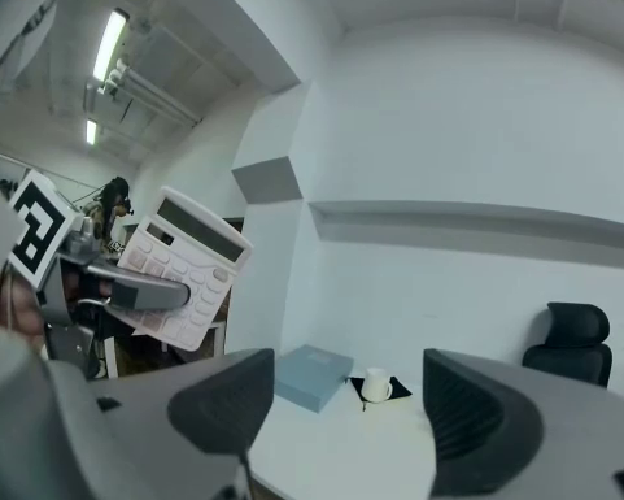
Comparing pixel x=301, y=235 with pixel x=180, y=112, the nearer to the camera is pixel x=301, y=235.
The distance from pixel x=453, y=175 to pixel x=301, y=235 is 70 cm.
Measured from the camera, the farther of pixel x=379, y=261 and pixel x=388, y=375 is pixel x=379, y=261.
The distance between the lens and pixel x=379, y=388 is 52 cm.
The distance from the camera to pixel x=275, y=421 is 42 cm.
